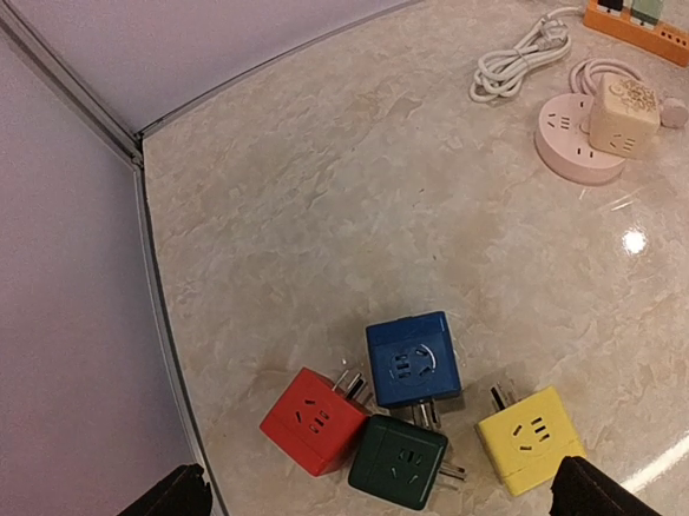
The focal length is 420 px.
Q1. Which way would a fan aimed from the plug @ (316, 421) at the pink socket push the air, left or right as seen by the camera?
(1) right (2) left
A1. 1

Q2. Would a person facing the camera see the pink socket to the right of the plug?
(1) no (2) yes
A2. 1

